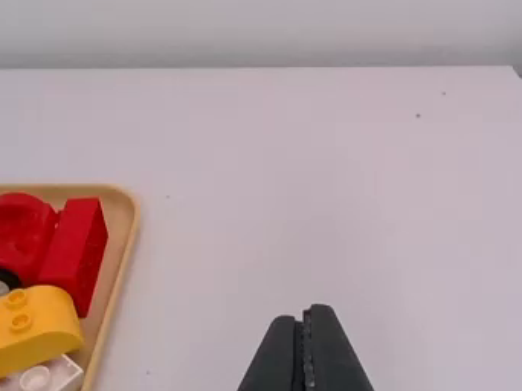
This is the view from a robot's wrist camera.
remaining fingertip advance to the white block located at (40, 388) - 4.7 inches.
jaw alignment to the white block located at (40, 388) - 4.7 inches to the left / 6.0 inches down.
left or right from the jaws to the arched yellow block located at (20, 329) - Left.
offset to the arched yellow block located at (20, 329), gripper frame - 5.0 inches to the left / 5.0 inches down / 5.2 inches forward.
